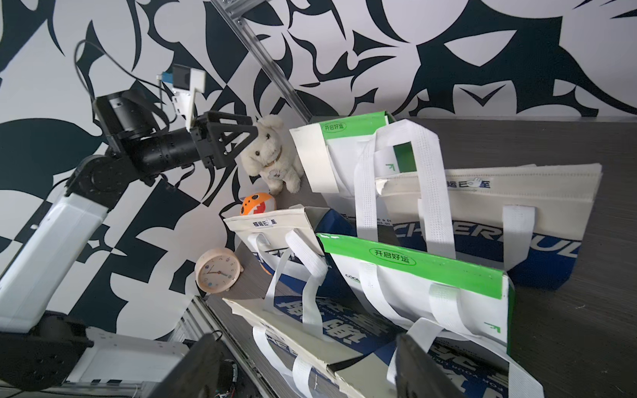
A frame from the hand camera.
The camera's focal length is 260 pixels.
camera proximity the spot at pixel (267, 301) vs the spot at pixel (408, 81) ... spot at pixel (267, 301)
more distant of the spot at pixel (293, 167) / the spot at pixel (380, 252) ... spot at pixel (293, 167)
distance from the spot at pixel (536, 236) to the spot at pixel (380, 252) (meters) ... 0.165
